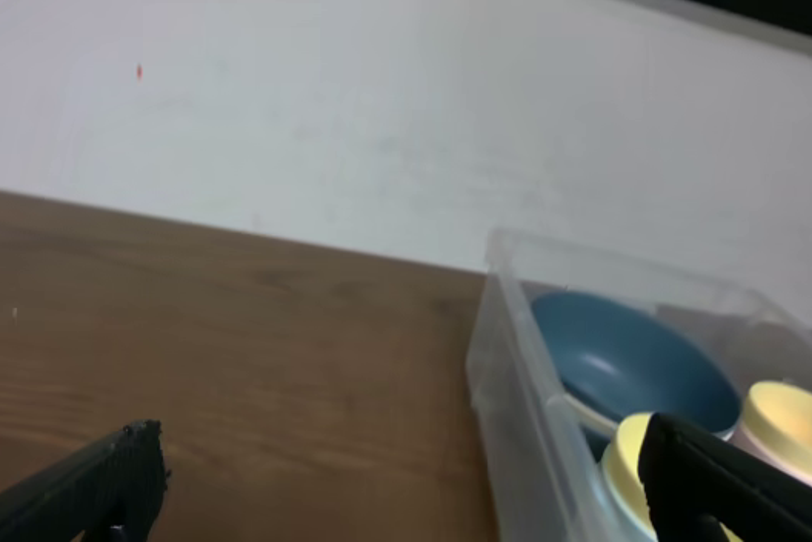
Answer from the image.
What's the approach-axis offset to the yellow bowl @ (805, 428) from the fingertips (centimeters)? Write numbers in words.
Answer: eighteen centimetres
Along the gripper's axis, how far is the container @ (554, 505) ahead of the jaws (centimeters)? Write numbers in words.
Answer: ten centimetres
Distance from the end of the fingers to the light blue cup @ (632, 367), please. Report lengths in centimeters. Write numbers in words.
Answer: forty-one centimetres
